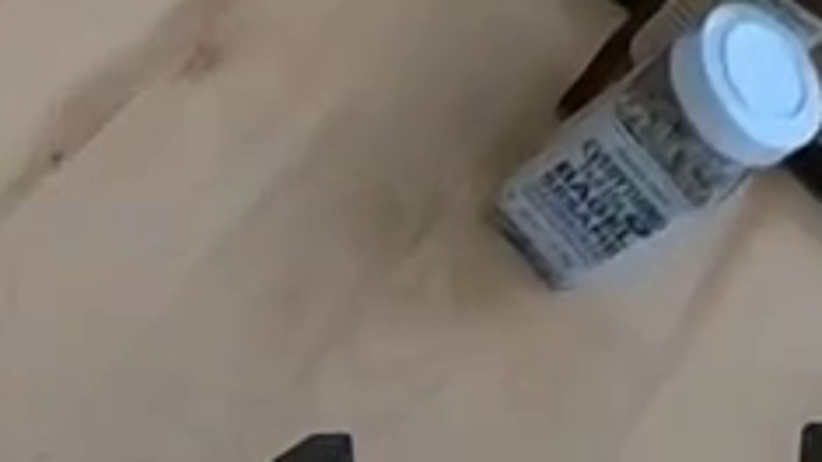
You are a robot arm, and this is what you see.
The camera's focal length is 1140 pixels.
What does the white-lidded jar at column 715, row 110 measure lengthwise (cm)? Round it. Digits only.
11
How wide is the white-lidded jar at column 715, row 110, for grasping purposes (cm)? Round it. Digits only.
4
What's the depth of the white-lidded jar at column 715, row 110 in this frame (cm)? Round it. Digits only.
30
